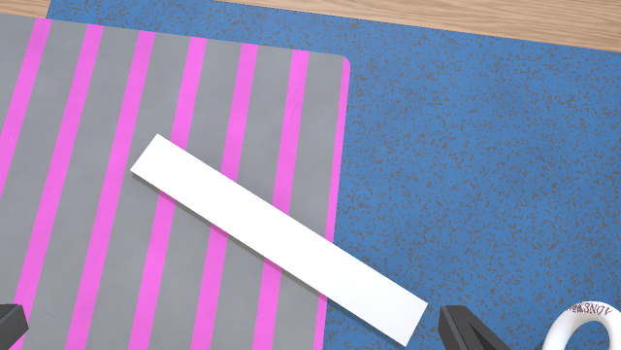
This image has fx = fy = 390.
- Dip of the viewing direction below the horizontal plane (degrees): 77
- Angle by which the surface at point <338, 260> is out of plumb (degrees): 90
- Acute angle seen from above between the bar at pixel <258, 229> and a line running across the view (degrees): 32
